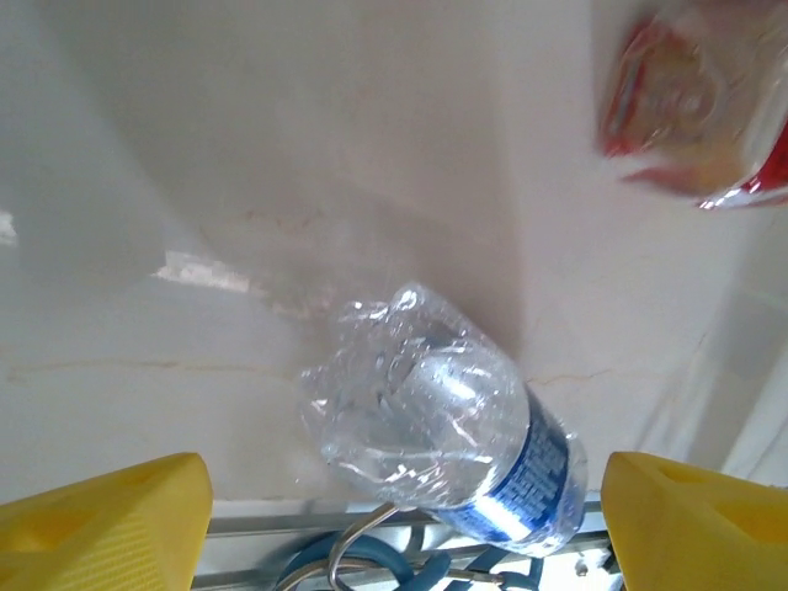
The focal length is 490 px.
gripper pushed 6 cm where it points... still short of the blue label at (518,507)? no
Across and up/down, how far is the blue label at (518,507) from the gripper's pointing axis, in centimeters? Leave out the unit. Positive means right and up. 3.6, -5.2
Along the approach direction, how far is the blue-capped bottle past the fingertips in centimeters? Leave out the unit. 3.2
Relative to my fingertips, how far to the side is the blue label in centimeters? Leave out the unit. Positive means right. 3.6
